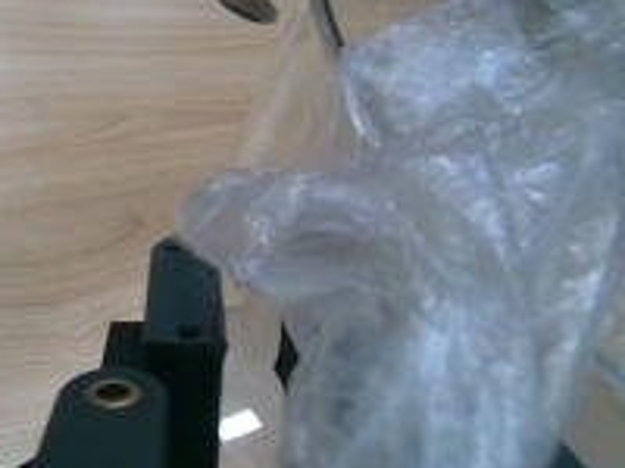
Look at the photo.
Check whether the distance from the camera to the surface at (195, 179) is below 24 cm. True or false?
False.
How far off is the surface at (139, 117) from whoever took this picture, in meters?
0.33 m.
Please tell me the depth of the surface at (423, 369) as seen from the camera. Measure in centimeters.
7 cm.
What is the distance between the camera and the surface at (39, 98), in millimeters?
299 mm.
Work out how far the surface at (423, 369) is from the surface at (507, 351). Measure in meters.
0.01 m.
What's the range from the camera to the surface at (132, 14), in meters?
0.38 m.
